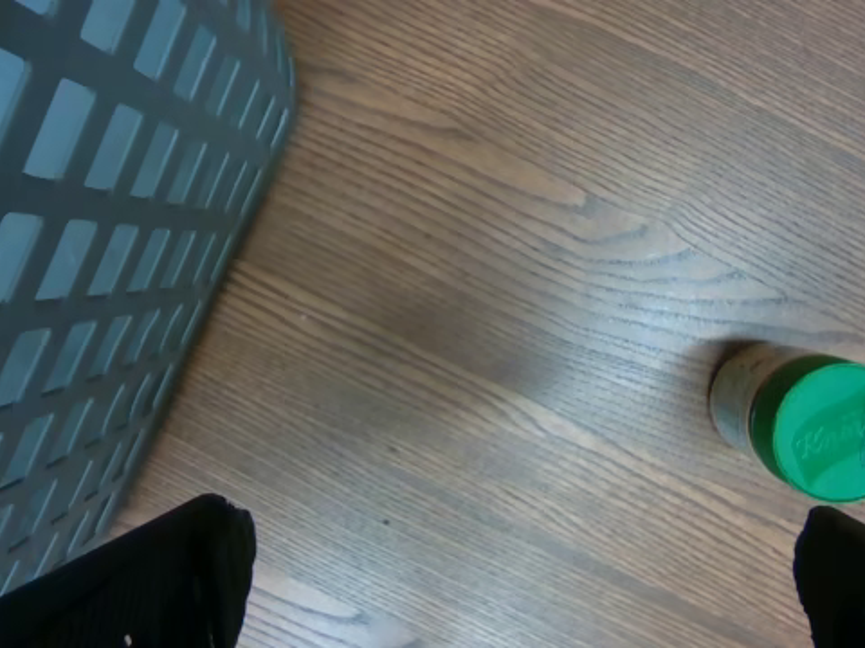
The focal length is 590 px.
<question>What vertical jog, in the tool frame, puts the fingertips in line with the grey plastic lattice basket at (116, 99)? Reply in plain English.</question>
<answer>In the end effector's frame, the vertical correction needed to align with the grey plastic lattice basket at (116, 99) is 0.058 m up.</answer>
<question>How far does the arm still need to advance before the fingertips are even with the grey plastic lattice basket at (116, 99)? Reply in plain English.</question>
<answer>The remaining forward travel before the fingers are even with the grey plastic lattice basket at (116, 99) is 0.104 m.</answer>
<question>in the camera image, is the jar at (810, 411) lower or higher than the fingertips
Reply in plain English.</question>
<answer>The jar at (810, 411) is higher in the camera image.</answer>
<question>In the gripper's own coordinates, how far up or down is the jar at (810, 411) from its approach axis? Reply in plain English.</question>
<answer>The up/down offset of the jar at (810, 411) from the tool axis, in the tool frame, is 0.078 m down.</answer>
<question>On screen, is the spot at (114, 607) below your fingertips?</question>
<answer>Yes.</answer>
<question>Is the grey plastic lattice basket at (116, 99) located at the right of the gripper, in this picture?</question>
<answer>No.</answer>
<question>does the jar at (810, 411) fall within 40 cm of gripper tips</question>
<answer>Yes.</answer>
